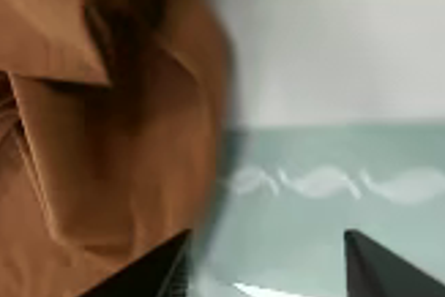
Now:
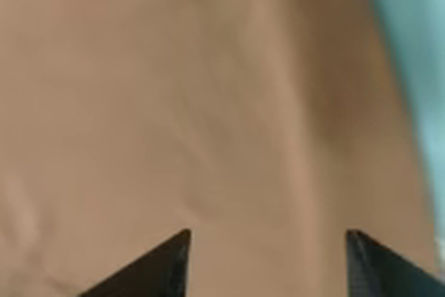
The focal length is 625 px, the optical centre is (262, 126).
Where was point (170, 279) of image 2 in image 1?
on the gripper
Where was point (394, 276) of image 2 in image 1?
on the gripper
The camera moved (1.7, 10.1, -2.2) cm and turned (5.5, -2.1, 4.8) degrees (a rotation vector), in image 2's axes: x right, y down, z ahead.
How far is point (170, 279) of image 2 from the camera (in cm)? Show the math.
Same point in image 1: it moves with the camera, so can't triangulate
Depth ≈ 16.2 cm
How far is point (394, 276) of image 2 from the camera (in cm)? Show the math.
Same point in image 1: it moves with the camera, so can't triangulate
Depth ≈ 15.7 cm
